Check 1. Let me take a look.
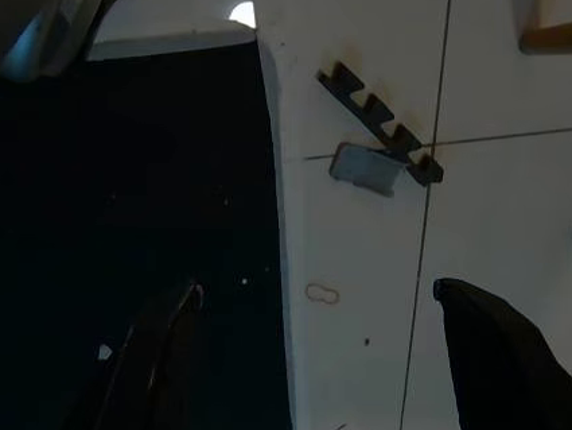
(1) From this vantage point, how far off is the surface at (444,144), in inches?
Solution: 26.8 inches
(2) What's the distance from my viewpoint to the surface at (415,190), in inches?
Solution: 27.7 inches
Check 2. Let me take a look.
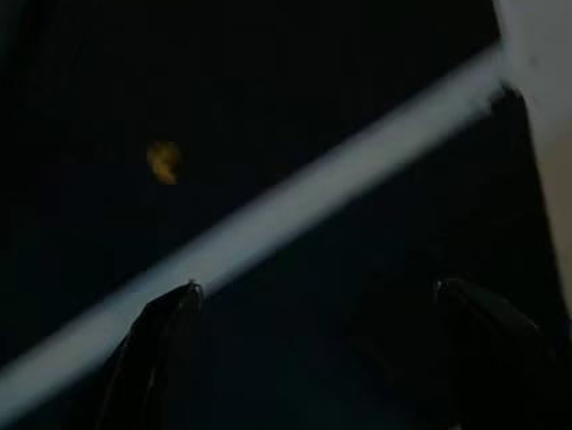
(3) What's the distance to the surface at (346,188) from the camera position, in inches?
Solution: 29.6 inches
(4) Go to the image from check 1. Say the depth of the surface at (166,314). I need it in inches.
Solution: 3.7 inches
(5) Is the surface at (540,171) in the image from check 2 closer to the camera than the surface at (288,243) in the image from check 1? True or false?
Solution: False
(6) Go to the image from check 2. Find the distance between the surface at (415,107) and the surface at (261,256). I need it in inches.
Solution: 11.4 inches
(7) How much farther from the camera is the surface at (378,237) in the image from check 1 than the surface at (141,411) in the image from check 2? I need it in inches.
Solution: 25.7 inches
